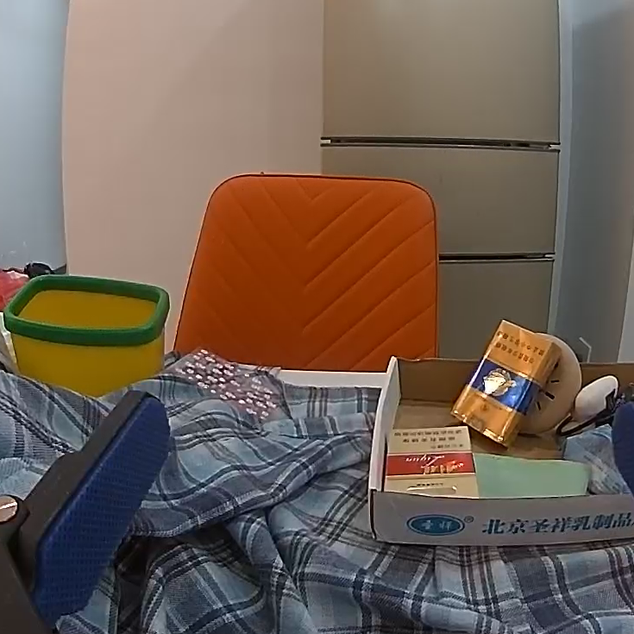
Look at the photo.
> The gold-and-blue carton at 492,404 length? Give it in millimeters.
Roughly 85 mm at its longest.
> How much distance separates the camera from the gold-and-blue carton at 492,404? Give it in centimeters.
Depth: 37.7 cm.
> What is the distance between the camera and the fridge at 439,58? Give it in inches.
It's roughly 41.7 in from the lens.
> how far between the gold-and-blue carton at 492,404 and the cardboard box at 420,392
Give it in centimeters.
7.7 cm
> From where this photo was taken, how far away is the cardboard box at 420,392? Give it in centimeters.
Roughly 43.6 cm from the viewpoint.
